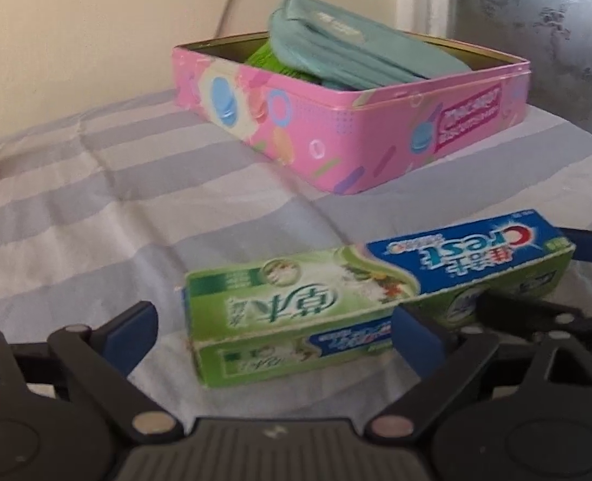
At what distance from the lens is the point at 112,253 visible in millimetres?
215

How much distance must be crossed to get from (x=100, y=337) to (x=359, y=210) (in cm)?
18.7

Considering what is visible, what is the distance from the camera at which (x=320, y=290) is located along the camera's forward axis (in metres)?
0.149

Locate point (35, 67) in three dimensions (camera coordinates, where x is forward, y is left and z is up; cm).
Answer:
(39.8, 32.7, 21.5)

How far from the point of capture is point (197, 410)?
0.462 ft

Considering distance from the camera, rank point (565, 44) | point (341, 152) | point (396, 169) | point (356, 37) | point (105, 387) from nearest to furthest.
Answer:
point (105, 387)
point (341, 152)
point (396, 169)
point (356, 37)
point (565, 44)

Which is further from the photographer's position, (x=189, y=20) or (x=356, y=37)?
(x=189, y=20)

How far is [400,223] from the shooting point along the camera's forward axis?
0.792ft

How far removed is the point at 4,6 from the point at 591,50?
804mm

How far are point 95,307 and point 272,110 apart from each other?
188mm

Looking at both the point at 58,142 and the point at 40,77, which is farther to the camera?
the point at 40,77

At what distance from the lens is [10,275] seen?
0.195 m

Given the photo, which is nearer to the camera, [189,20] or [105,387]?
[105,387]

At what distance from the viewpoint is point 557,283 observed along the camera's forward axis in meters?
0.187

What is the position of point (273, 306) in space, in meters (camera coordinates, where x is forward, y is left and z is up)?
(0.141, 0.008, -0.023)

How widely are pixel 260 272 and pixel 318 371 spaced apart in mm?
47

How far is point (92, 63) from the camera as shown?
440 mm

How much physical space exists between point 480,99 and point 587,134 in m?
0.196

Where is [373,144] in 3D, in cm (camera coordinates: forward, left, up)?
(25.7, -5.1, 6.2)

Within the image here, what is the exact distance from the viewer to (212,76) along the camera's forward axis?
0.345 meters

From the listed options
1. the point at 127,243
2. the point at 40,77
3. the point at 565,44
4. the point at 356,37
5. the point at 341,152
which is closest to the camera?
the point at 127,243

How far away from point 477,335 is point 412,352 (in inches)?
1.00

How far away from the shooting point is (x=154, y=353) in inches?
6.40
